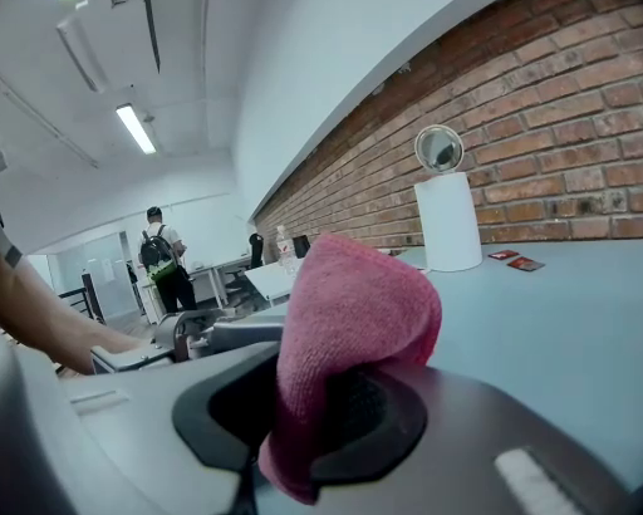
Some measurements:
- What's nearer the camera in this picture, the pink cloth at [352, 312] or the spot at pixel [450, 231]?
- The closer one is the pink cloth at [352, 312].
- Could you tell me how far apart the pink cloth at [352, 312] and the spot at pixel [427, 113] really are? (in feet)
- roughly 2.5 ft
- Depth to the spot at pixel [427, 113], please. (in feet)
- The spot at pixel [427, 113] sits about 1.7 ft away.
- Tell me the distance from the viewpoint to the spot at pixel [211, 178]. (in feet)
- Its depth is about 11.0 ft.
